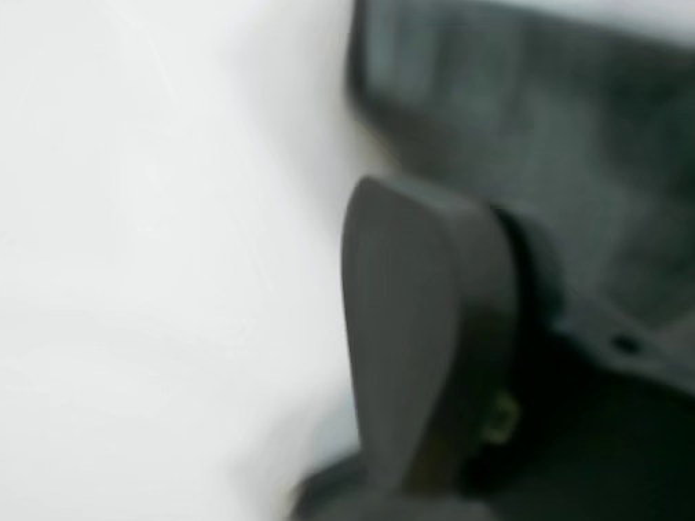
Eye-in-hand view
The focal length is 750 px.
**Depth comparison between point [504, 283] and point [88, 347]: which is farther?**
point [88, 347]

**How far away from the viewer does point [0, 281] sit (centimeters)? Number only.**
19.6

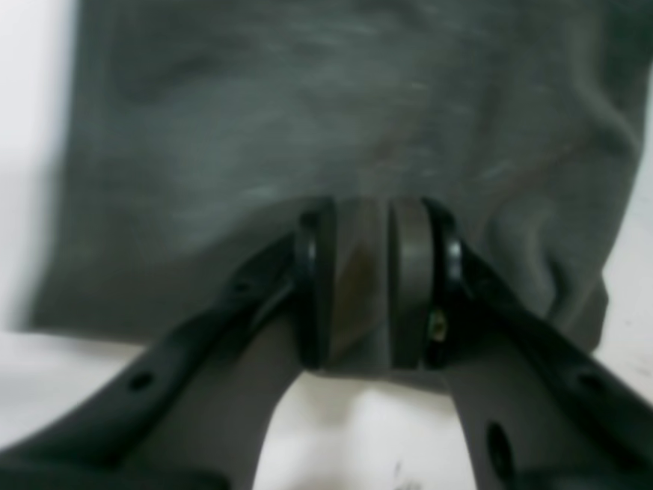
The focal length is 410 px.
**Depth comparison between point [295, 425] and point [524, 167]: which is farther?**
point [295, 425]

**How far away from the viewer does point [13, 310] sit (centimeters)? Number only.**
14.8

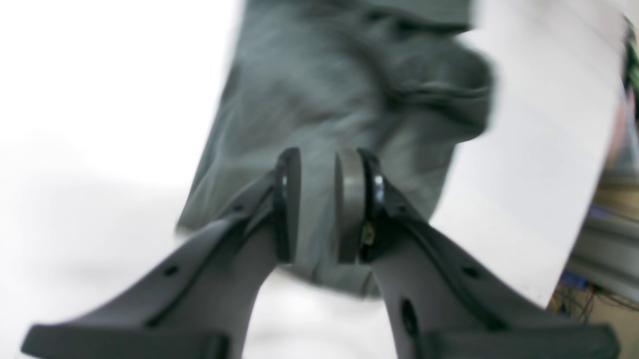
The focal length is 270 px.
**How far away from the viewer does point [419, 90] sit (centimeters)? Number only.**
21.2

